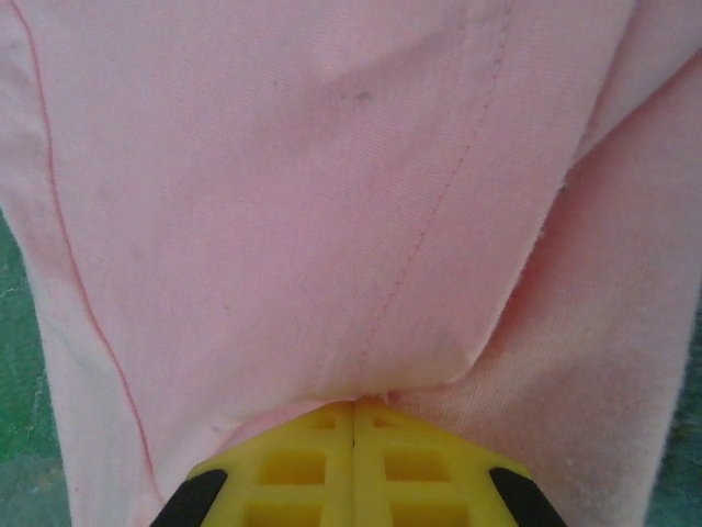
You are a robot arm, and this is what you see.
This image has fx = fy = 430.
Query: Along the viewing direction, how far away is the spot at column 224, row 88 in mm?
Result: Its depth is about 116 millimetres.
Query: I'm trying to figure out if the spot at column 66, row 110 or the spot at column 298, row 435 is closer to the camera. Which?
Result: The spot at column 298, row 435, I think.
Query: Distance of the spot at column 169, row 291 relative to the spot at column 224, row 88 in mm?
Result: Roughly 66 millimetres.
Query: What's the z-distance of the spot at column 452, row 329 from the camera in mm?
Result: 93 millimetres or so.
